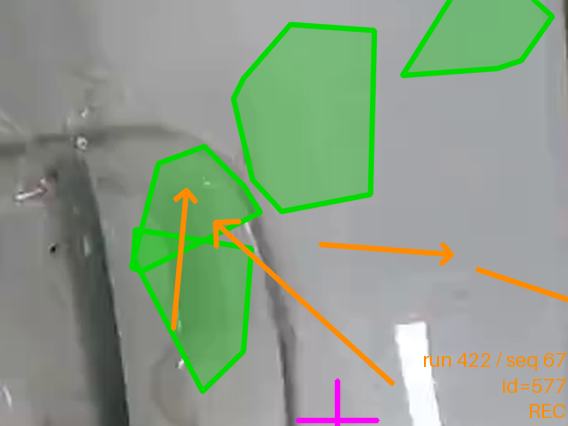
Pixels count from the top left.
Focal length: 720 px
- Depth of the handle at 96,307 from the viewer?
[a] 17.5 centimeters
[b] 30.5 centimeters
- [a]
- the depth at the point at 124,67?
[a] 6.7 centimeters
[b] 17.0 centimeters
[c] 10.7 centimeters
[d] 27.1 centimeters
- [b]
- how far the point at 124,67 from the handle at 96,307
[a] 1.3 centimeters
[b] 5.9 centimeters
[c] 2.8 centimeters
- [b]
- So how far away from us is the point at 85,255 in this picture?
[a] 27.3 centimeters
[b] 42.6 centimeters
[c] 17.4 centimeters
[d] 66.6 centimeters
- [c]
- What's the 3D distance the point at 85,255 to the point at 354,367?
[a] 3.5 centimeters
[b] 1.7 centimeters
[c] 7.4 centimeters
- [c]
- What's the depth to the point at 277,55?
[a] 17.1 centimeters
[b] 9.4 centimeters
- [a]
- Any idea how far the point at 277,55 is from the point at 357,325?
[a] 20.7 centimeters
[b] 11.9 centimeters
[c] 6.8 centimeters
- [c]
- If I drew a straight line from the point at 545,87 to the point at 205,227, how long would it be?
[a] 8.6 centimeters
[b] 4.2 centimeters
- [a]
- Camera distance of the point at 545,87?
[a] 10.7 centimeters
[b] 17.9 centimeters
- [b]
